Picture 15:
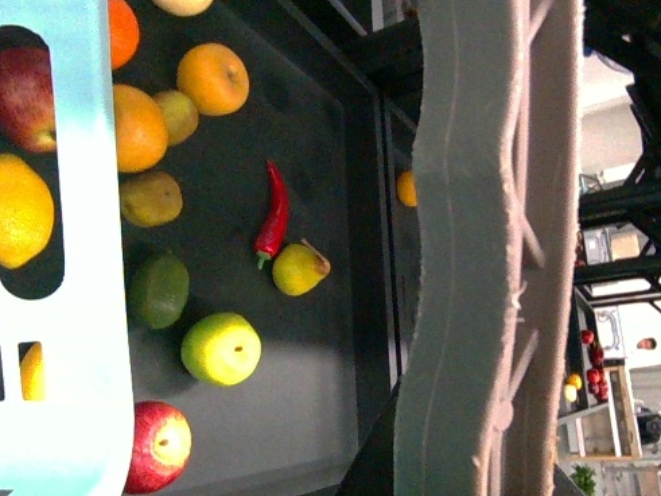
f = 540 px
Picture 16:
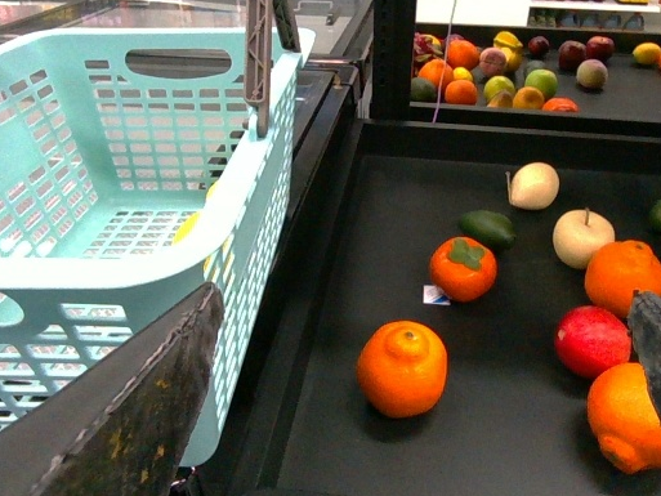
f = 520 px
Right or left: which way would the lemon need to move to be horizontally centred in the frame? left
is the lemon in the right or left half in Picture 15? left
